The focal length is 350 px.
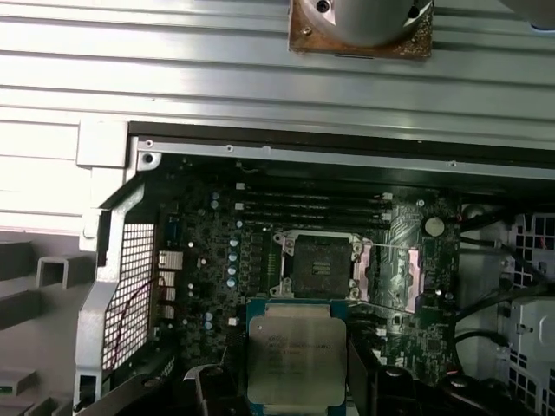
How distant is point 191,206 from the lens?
358mm

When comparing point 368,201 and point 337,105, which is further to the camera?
point 337,105

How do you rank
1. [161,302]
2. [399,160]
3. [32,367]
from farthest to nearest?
[32,367]
[161,302]
[399,160]

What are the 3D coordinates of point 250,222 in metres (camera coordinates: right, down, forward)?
(-0.026, 0.011, 0.357)

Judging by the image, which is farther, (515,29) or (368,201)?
(515,29)

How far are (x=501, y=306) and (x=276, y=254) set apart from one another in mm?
251

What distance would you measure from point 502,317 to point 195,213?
348mm

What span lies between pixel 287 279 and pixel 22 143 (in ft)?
1.098

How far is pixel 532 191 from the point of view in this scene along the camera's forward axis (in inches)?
11.63

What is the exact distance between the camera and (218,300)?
35.6 cm

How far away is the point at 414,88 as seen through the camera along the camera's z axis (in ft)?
1.268

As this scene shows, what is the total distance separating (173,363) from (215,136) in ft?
0.812

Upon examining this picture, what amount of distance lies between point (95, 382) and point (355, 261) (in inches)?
9.63

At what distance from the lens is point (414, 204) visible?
357 mm

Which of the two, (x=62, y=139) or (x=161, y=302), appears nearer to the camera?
(x=161, y=302)

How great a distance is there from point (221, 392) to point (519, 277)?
1.225 feet

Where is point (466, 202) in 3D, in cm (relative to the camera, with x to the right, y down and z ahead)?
(20.8, -1.0, 37.2)

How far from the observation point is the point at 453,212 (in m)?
0.357

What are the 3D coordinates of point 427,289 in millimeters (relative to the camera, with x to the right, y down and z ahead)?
(157, 80, 354)

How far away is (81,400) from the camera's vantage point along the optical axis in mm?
206

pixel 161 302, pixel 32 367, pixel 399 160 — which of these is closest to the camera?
pixel 399 160

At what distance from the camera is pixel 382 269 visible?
0.355 meters

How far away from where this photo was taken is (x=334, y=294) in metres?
0.353
